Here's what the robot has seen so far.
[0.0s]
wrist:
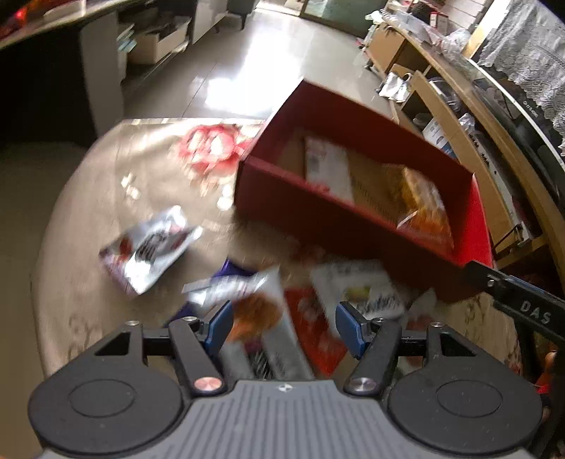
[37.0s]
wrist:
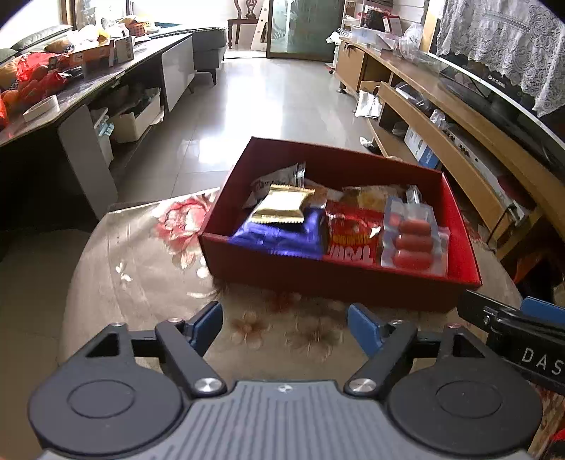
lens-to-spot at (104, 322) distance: 22.4 cm.
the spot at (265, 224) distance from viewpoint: 23.3 cm.
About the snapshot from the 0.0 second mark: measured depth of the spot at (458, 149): 49.7 cm.
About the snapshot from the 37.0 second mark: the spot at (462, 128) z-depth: 49.7 cm.
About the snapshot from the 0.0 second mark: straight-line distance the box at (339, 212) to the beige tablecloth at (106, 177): 23.2 cm.
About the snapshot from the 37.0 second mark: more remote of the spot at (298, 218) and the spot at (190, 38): The spot at (190, 38).
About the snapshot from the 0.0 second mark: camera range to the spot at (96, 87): 31.4 cm.
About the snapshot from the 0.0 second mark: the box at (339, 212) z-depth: 19.7 cm.
